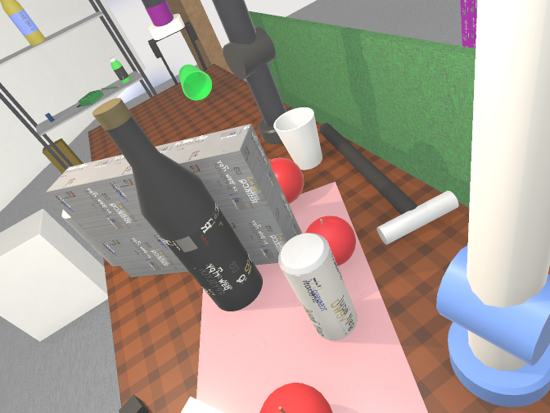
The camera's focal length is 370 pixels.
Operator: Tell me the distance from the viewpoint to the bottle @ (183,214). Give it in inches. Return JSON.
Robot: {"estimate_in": 16.1}
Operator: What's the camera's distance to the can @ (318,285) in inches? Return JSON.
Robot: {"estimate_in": 14.3}
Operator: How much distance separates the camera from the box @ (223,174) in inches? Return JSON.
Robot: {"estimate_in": 17.7}
